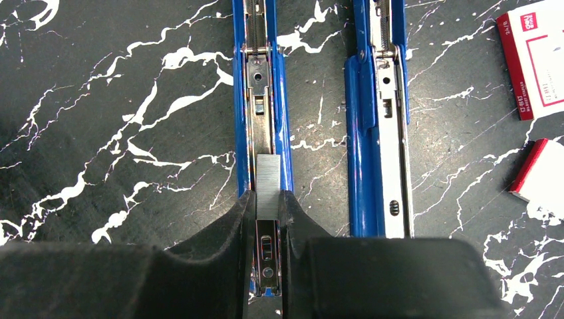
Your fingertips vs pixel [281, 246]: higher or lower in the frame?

higher

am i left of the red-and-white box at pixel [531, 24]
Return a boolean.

true

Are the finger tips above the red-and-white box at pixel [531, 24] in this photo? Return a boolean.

false

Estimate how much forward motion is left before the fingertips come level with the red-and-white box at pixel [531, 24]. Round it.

9cm

